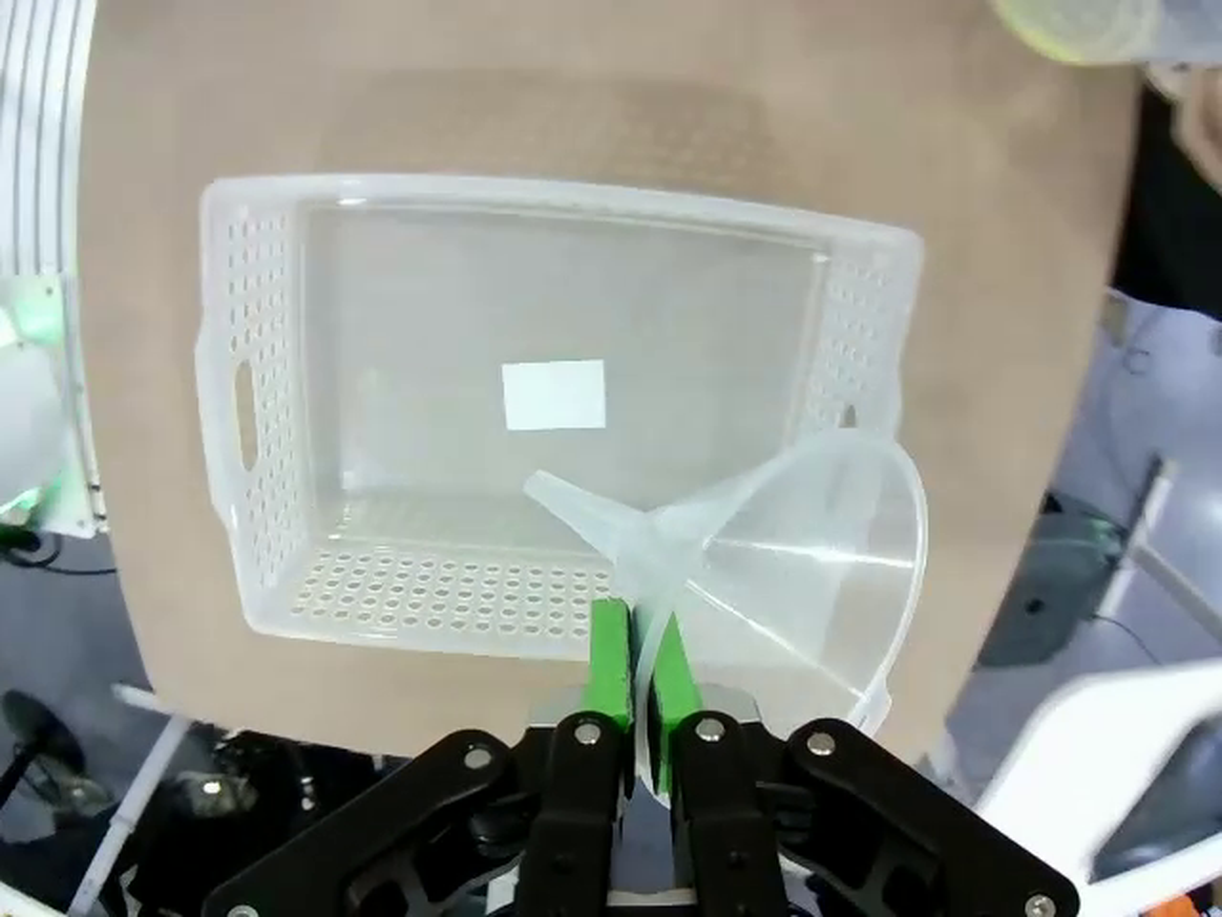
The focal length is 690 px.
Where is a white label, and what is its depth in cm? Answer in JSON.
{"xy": [548, 396], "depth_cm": 34.6}
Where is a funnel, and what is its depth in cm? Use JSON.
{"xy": [787, 568], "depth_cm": 18.1}
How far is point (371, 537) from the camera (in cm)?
37.5
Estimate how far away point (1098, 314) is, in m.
0.339
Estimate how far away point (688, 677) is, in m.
0.122
